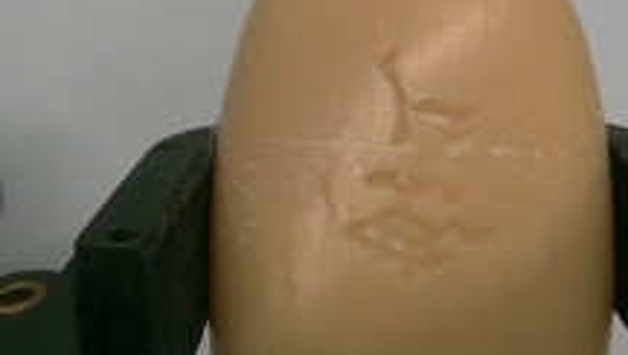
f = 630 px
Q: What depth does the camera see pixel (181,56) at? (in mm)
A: 224 mm.
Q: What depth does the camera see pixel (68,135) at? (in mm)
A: 211 mm.
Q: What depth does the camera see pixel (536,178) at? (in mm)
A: 79 mm.
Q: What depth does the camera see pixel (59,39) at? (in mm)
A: 226 mm.
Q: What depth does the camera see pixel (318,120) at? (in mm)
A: 82 mm.
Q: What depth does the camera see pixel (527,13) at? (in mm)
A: 87 mm.
